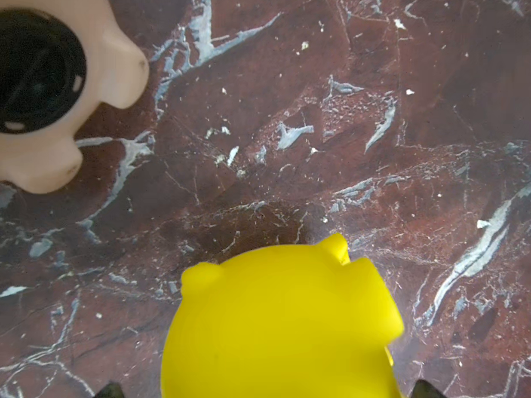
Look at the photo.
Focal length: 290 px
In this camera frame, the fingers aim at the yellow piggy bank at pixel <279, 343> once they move up.
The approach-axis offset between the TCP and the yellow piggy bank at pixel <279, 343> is 0.008 m.
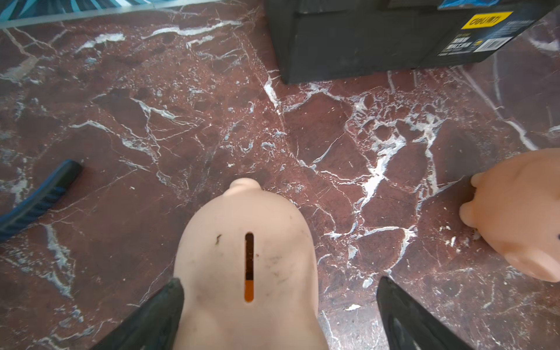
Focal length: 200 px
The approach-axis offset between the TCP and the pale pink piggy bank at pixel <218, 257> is 0.014 m.
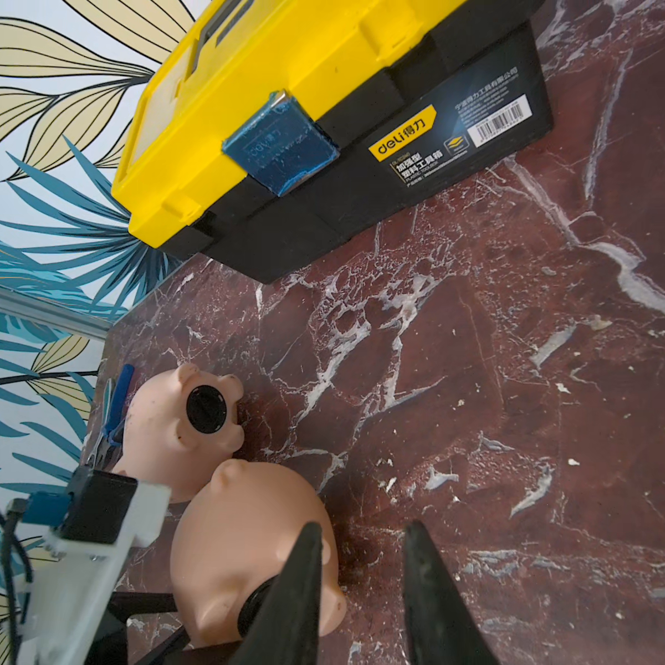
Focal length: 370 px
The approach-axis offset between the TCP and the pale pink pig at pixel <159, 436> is 0.190 m.
